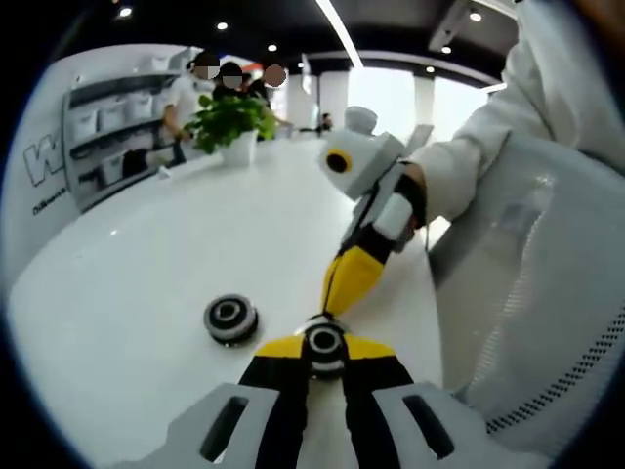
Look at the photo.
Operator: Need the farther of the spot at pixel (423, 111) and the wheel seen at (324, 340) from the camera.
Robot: the spot at pixel (423, 111)
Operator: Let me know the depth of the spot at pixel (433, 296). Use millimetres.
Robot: around 172 millimetres
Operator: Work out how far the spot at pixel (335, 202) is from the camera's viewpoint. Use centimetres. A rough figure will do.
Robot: around 37 centimetres
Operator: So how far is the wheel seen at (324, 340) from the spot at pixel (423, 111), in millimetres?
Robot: around 5393 millimetres
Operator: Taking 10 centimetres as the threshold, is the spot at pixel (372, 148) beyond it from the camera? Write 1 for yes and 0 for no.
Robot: 1
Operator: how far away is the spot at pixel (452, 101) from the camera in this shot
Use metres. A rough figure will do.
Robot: around 3.33 metres
